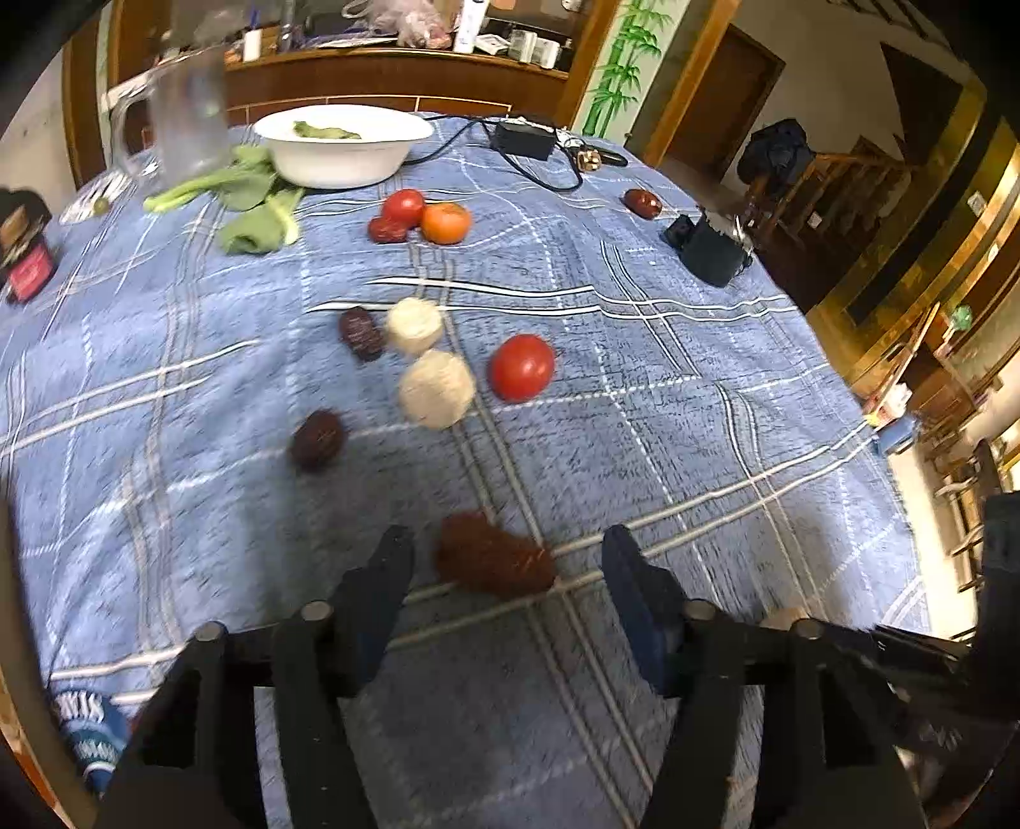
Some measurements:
**Question:** With the gripper camera view in mind, would the red tomato located at (521, 368) be narrower than 80 mm?
**Answer:** Yes

**Question:** Taking the black pot located at (711, 246) as reference, does the brown-red date lie to the right or left of it in the picture?
**Answer:** Left

**Question:** To be at the brown-red date, must the tomato-and-orange group go farther from the camera or closer to it?
**Answer:** Closer

